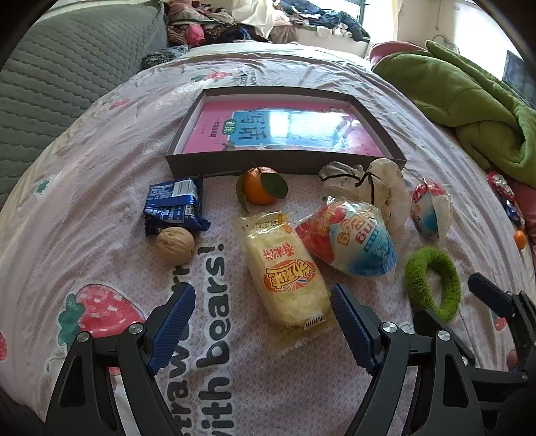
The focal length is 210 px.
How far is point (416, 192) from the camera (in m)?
0.180
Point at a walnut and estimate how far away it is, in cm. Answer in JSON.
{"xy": [175, 246], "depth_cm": 15.1}
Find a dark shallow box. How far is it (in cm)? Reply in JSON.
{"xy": [285, 161], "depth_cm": 21.3}
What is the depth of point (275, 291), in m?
0.120
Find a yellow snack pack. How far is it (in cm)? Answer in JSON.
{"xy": [288, 268], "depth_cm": 12.8}
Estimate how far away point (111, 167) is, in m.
0.225
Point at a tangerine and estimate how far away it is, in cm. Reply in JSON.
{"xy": [260, 189], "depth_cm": 18.2}
